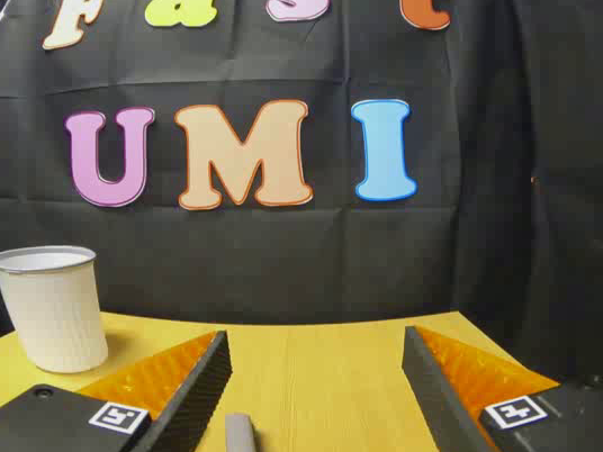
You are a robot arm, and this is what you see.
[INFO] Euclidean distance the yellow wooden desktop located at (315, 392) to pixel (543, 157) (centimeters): 100
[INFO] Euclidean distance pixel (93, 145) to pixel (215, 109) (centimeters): 42
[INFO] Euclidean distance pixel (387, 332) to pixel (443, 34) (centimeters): 105
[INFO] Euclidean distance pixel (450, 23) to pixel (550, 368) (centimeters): 134
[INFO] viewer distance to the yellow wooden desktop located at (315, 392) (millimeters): 623
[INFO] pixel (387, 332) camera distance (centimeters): 90
